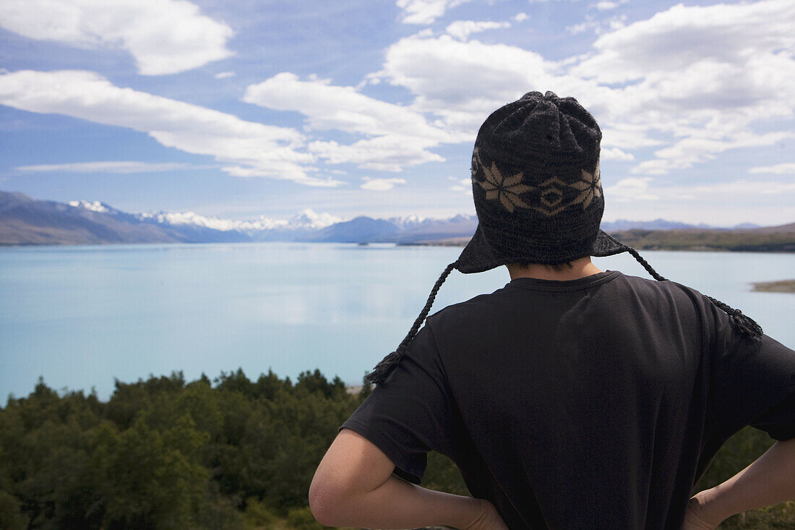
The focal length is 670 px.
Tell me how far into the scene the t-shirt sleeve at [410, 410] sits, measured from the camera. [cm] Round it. 97cm
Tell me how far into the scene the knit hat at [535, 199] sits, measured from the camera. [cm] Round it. 105cm
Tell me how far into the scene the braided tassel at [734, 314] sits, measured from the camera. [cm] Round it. 109cm
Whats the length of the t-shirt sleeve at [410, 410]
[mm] 222mm
